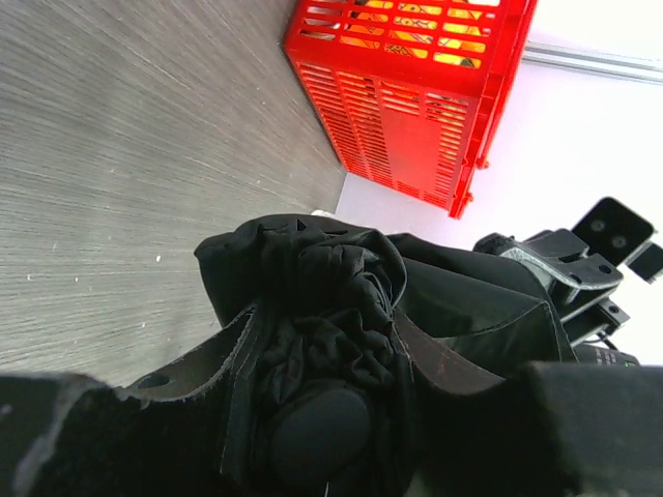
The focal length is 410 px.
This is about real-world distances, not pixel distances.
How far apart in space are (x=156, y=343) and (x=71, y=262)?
0.468 feet

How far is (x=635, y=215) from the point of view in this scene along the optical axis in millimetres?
273

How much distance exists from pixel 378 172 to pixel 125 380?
49.9 centimetres

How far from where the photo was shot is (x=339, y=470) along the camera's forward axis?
8.2 centimetres

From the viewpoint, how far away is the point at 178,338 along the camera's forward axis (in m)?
0.421

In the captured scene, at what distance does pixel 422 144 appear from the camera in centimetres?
51.3

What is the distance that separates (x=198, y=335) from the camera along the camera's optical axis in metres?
0.457

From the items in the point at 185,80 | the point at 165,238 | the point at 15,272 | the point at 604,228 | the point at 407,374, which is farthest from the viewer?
the point at 165,238

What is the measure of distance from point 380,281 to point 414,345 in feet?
0.109

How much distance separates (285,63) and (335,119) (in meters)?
0.119

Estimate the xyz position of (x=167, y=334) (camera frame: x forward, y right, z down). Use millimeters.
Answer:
(398, -163, 83)

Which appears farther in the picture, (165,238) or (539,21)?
(539,21)

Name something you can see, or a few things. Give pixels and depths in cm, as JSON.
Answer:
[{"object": "bundled fabric", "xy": [312, 269], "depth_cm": 11.7}]

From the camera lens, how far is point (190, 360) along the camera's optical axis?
85 millimetres

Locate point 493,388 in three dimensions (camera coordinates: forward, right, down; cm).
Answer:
(4.1, 1.6, 1.4)

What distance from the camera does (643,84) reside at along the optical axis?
759 mm

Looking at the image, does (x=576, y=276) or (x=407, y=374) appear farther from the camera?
(x=576, y=276)

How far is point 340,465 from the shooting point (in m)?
0.080
